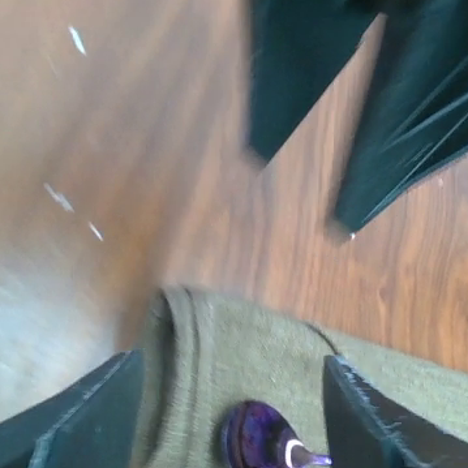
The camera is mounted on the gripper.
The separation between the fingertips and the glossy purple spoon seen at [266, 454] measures 0.085 m.
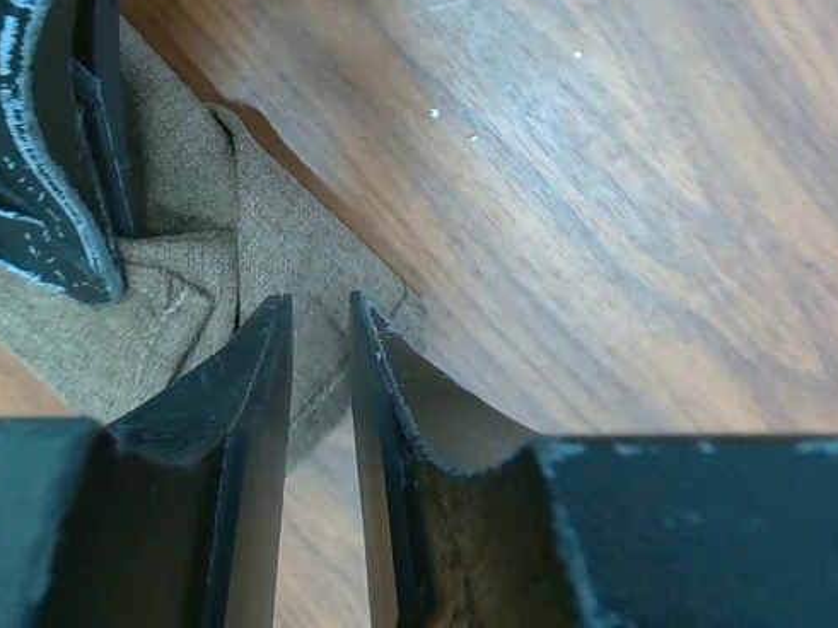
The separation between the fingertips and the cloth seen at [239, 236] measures 0.031 m.
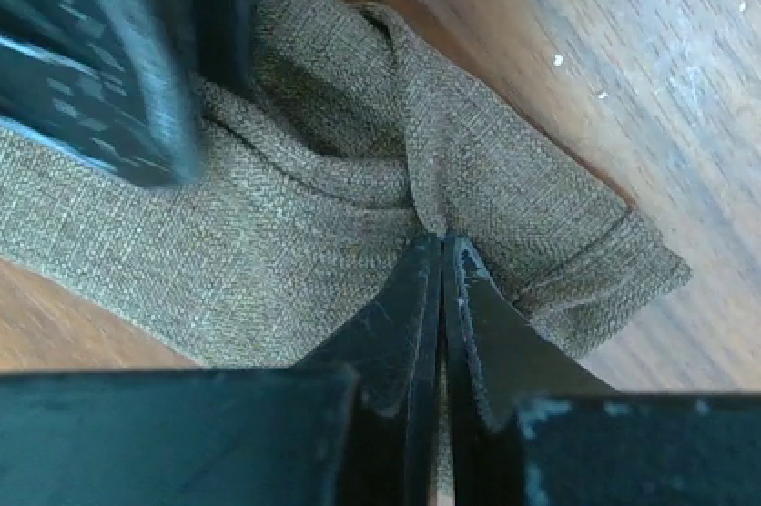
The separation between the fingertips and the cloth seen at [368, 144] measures 0.027 m.
